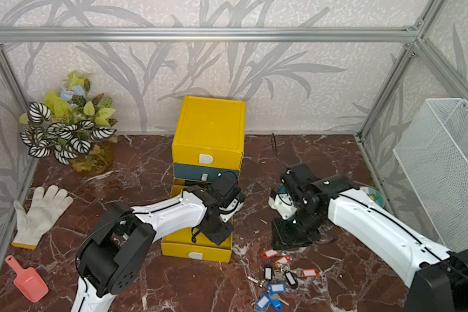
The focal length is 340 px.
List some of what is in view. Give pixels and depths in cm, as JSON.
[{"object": "artificial potted plant", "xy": [74, 125], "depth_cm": 88.0}, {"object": "red plastic scoop", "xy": [28, 280], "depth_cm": 88.9}, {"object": "white work glove", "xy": [48, 205], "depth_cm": 103.8}]
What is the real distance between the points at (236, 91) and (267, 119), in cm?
17.7
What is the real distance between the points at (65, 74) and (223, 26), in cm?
50.9
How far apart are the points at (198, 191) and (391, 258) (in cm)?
36.9
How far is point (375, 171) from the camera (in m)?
1.172
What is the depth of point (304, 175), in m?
0.708
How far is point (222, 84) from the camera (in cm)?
112.5
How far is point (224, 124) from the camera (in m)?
0.950
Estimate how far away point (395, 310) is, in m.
0.851
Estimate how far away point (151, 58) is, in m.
1.047
